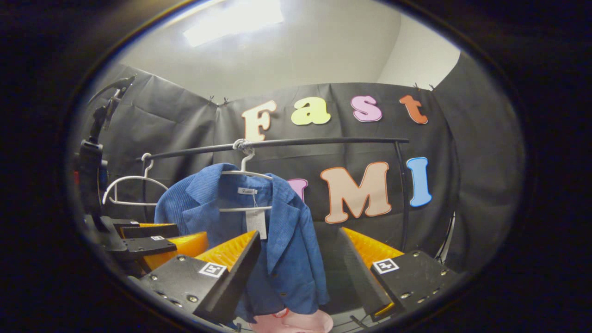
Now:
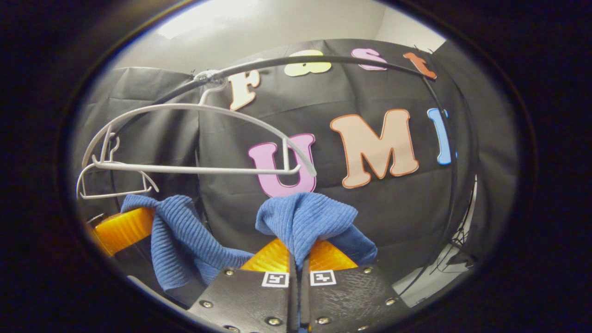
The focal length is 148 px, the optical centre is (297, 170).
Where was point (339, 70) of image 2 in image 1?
[336, 122]
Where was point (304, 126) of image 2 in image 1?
[300, 173]
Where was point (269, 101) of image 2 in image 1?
[275, 146]
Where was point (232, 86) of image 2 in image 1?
[245, 122]
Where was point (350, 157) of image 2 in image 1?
[333, 200]
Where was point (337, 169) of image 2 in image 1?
[322, 209]
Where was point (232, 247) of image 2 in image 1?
hidden
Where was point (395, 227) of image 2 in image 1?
hidden
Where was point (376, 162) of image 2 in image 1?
[353, 205]
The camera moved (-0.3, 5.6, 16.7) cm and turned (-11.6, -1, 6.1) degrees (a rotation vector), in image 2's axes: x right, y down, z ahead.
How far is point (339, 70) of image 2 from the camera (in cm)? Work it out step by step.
Same point in image 1: (336, 122)
Lens distortion: too large to triangulate
Depth by eye ≈ 52.0 cm
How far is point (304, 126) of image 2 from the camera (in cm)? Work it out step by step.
Same point in image 1: (300, 173)
Lens distortion: too large to triangulate
Depth by eye ≈ 54.1 cm
